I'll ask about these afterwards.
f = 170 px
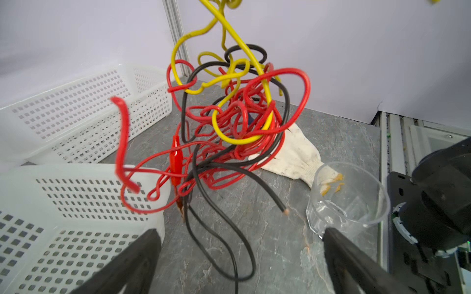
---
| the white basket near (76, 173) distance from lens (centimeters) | 22.8 |
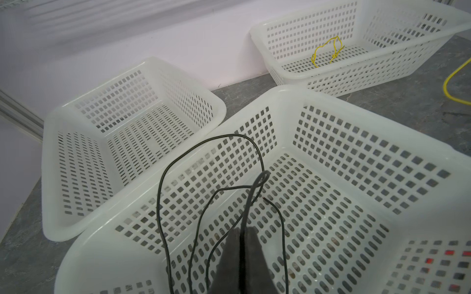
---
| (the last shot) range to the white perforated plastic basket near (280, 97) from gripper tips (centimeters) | 21.3 |
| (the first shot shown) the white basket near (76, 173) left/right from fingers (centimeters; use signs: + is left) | 22.2 |
